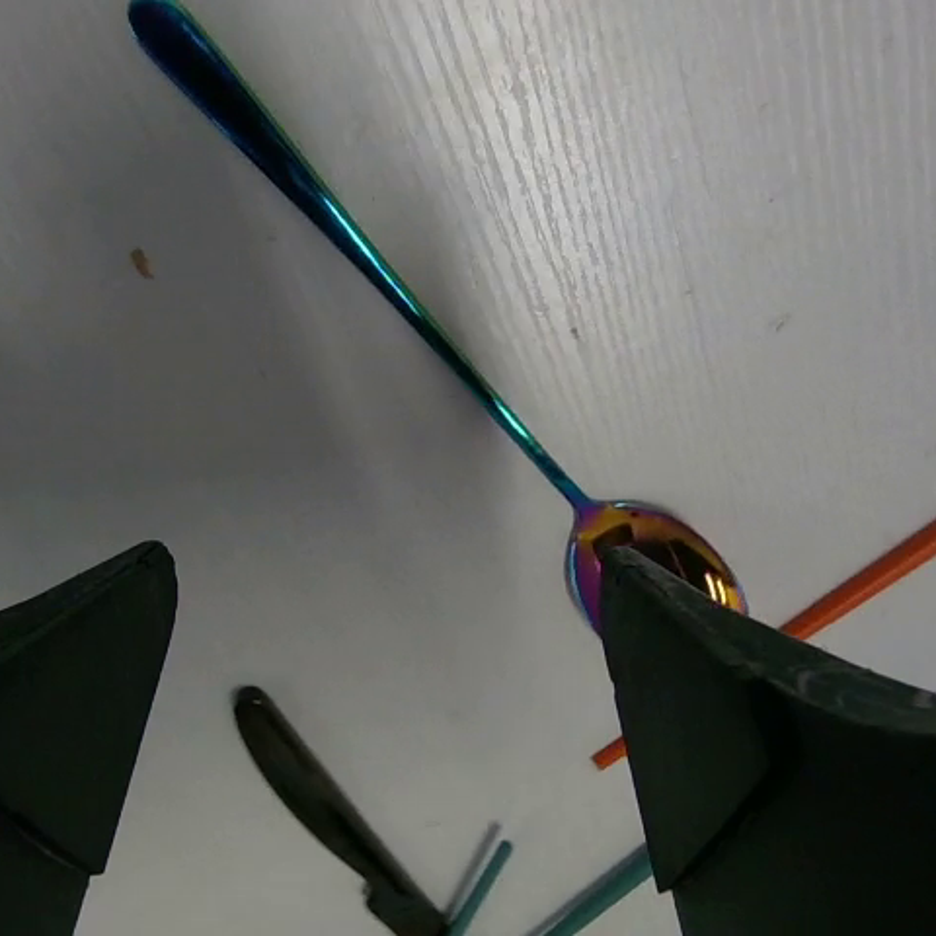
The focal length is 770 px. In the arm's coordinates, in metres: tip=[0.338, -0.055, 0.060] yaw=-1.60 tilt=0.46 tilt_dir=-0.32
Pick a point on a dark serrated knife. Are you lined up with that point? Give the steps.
Dark serrated knife: pixel (279, 751)
Spot straight below the gripper: (361, 454)
Error right in the image: about -0.028 m
Error up in the image: about -0.099 m
Image right, in the arm's axes = (cos(yaw), sin(yaw)) = (cos(-1.60), sin(-1.60)) = (-0.029, -1.000)
Image up, in the arm's axes = (-sin(yaw), cos(yaw)) = (1.000, -0.029)
Move = error right * image right + error up * image up = -0.028 * (-0.029, -1.000) + (-0.099) * (1.000, -0.029) = (-0.098, 0.031) m
New position = tip + move = (0.338, -0.055) + (-0.098, 0.031) = (0.240, -0.024) m
Length of the move = sqrt((-0.098)^2 + 0.031^2) = 0.103 m
Lined up (within 0.02 m)? 0.103 >= 0.02, so no
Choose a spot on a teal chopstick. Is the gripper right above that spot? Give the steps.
Teal chopstick: pixel (500, 857)
Spot straight below the gripper: (361, 454)
Error right in the image: about 0.045 m
Error up in the image: about -0.157 m
Image right, in the arm's axes = (cos(yaw), sin(yaw)) = (cos(-1.60), sin(-1.60)) = (-0.029, -1.000)
Image up, in the arm's axes = (-sin(yaw), cos(yaw)) = (1.000, -0.029)
Move = error right * image right + error up * image up = 0.045 * (-0.029, -1.000) + (-0.157) * (1.000, -0.029) = (-0.158, -0.040) m
New position = tip + move = (0.338, -0.055) + (-0.158, -0.040) = (0.180, -0.095) m
Length of the move = sqrt((-0.158)^2 + (-0.040)^2) = 0.163 m
Lined up (within 0.02 m)? 0.163 >= 0.02, so no
